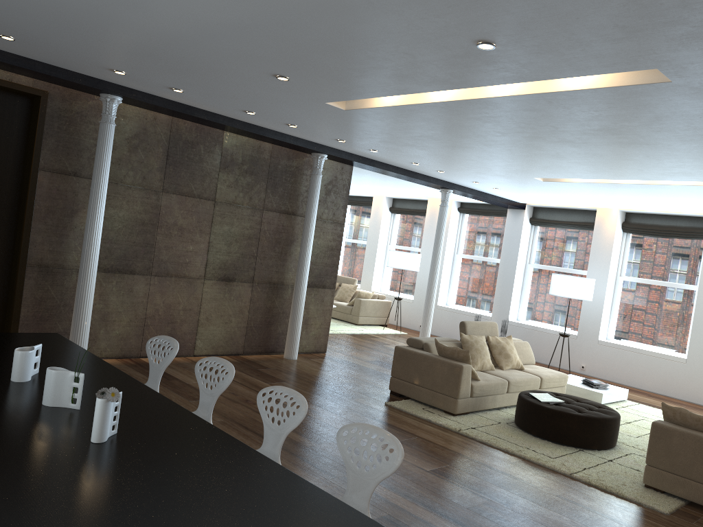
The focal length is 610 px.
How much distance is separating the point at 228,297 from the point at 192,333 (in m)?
0.66

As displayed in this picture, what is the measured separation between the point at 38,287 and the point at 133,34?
3215 millimetres

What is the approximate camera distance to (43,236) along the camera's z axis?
6.37 metres

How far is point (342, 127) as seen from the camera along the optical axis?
22.4ft

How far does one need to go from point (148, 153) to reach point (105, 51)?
2.06 m

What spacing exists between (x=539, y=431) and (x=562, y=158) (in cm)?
297

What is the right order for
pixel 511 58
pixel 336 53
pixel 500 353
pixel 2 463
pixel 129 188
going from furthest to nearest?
pixel 500 353, pixel 129 188, pixel 336 53, pixel 511 58, pixel 2 463

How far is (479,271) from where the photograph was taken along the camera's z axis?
42.9ft

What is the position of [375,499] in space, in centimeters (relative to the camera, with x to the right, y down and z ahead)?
(16, 162, 417)

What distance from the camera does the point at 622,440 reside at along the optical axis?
6618 millimetres

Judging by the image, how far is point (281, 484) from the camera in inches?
93.9

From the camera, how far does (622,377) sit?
34.3 feet

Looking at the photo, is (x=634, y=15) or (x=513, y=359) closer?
(x=634, y=15)

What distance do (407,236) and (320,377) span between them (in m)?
7.49

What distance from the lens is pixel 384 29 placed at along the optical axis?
3.63 metres

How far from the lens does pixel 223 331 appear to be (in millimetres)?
8041

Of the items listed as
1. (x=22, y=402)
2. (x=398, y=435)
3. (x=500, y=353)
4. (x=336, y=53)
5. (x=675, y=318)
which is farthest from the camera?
(x=675, y=318)

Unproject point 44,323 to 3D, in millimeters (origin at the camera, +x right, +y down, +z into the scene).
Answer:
(-3269, 639, 6479)

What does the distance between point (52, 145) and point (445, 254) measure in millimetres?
8813

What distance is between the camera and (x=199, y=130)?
24.4ft

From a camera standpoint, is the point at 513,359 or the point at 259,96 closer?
the point at 259,96

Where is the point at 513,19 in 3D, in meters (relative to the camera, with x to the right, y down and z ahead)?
(0.85, -1.28, 3.20)
